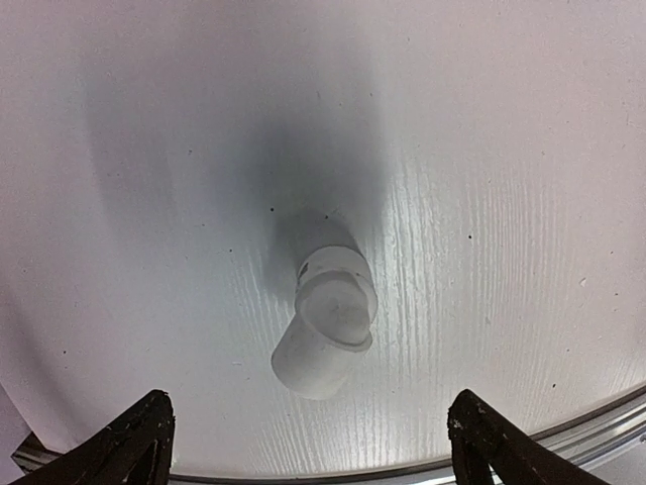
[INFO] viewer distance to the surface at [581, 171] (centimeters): 15.0
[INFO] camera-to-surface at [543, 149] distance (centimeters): 14.8
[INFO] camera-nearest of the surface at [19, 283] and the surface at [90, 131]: surface at [90, 131]
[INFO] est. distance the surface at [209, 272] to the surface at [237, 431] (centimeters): 12.8
